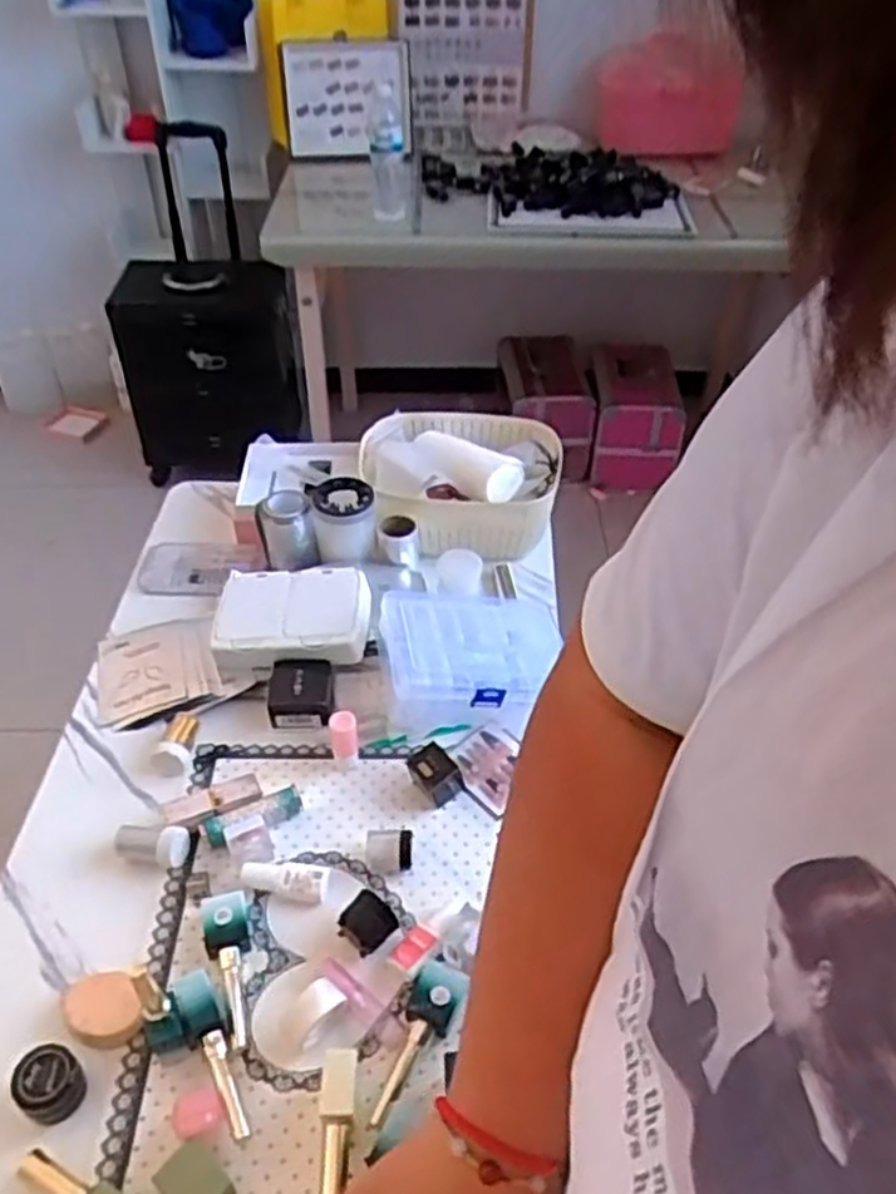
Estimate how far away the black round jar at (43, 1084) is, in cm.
57.3
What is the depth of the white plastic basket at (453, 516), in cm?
97.0
